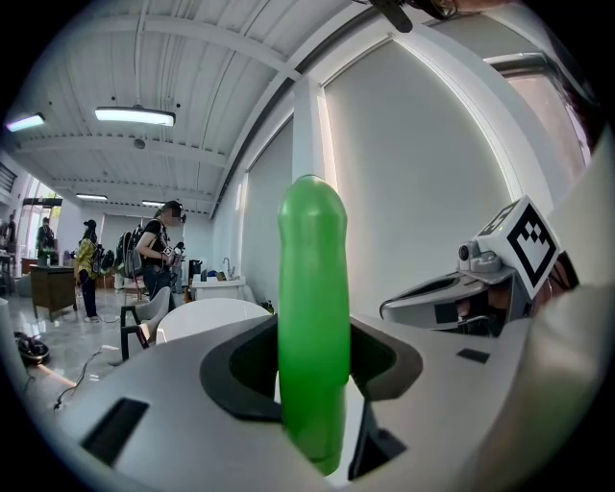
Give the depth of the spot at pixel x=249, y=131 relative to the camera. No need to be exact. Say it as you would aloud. one hundred fifty-six centimetres
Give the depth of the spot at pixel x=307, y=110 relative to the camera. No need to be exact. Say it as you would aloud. eighty-two centimetres
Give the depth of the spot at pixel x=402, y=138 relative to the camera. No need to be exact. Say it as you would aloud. fifty-one centimetres
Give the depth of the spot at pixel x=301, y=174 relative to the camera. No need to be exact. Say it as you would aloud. eighty-one centimetres
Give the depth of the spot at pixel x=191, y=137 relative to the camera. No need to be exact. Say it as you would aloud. one hundred sixty centimetres
